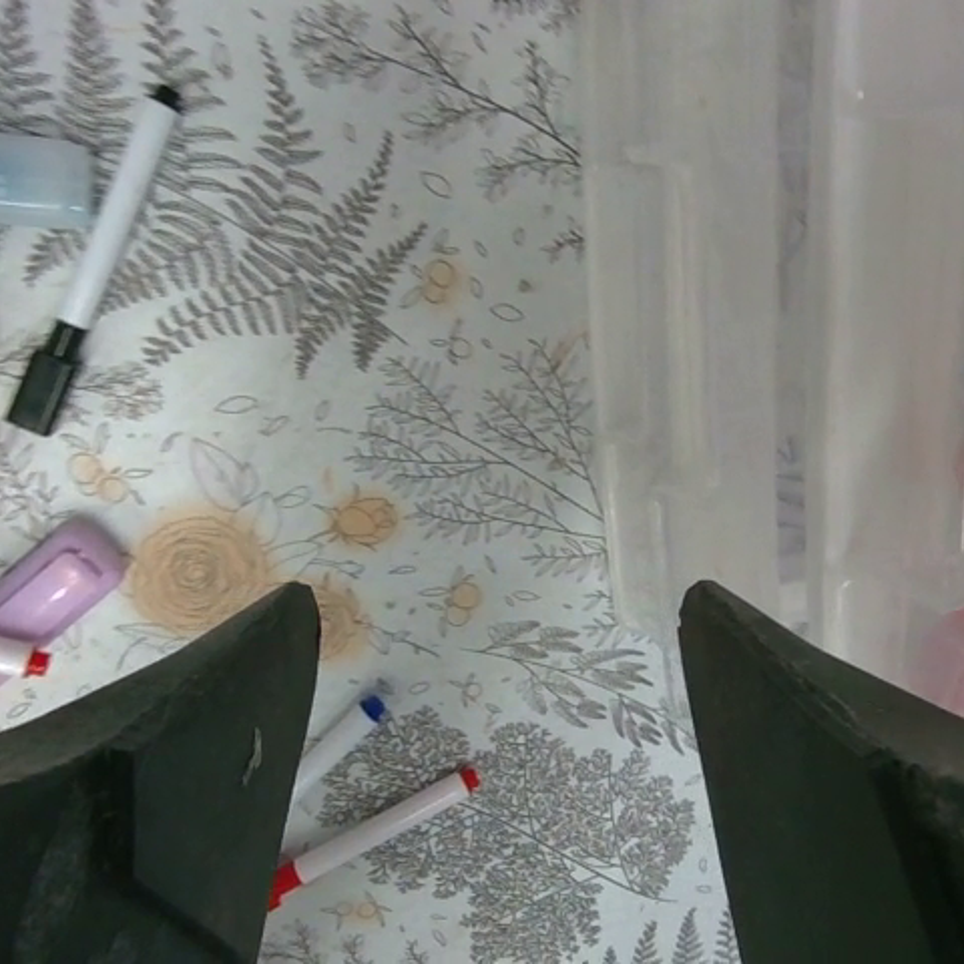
If this photo were flipped top to bottom, which half would the pink highlighter at pixel 65,573 appear in, right or left? -> left
If the image is revealed gradually from the bottom up, which of the red-capped marker at pixel 454,788 or the pink highlighter at pixel 65,573 appears first? -> the red-capped marker
Suppose the picture is rotated 180 degrees. Which side of the gripper would the pink highlighter at pixel 65,573 then be on, right or left? -> right
